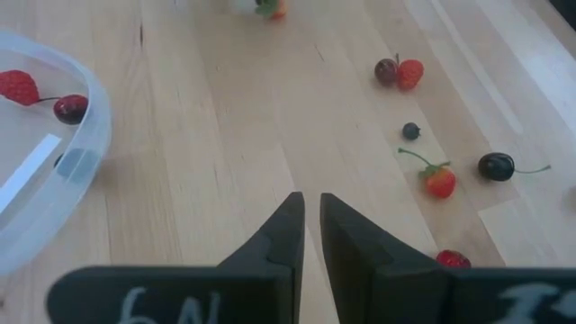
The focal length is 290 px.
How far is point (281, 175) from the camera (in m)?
0.24
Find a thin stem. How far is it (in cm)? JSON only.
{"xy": [546, 167], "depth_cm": 26.7}
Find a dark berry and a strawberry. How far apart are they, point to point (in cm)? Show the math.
Dark berry: pixel (70, 107), depth ≈ 22.1 cm
Strawberry: pixel (19, 89), depth ≈ 22.6 cm
Gap in the image plane ≈ 4.6 cm
Depth gap = 22.6 - 22.1 = 0.5 cm
Straight-line distance = √(gap in the image plane² + depth gap²) = √(4.6² + 0.5²) = 4.6 cm
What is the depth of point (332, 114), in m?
0.27
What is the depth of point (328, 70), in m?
0.29
